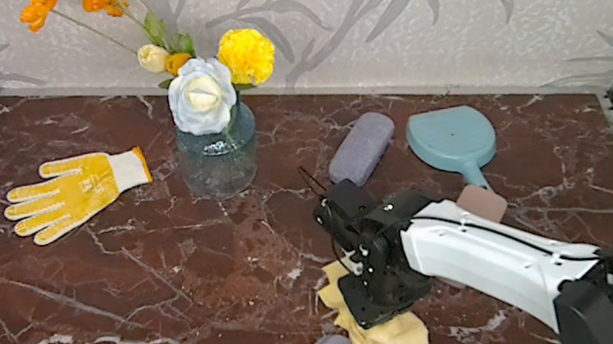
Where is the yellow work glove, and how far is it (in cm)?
(71, 189), 109.5 cm
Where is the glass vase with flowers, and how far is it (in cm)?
(213, 119), 78.0 cm
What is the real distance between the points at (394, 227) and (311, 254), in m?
0.37
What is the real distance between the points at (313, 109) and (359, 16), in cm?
18.0
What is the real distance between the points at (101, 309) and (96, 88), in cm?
46.5
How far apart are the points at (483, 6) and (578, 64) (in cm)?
23.8
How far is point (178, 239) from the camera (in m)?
1.04
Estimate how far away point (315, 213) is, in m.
0.80
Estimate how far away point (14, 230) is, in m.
1.05
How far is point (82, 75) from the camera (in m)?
1.25
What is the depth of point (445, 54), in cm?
122.4
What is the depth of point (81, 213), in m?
1.05
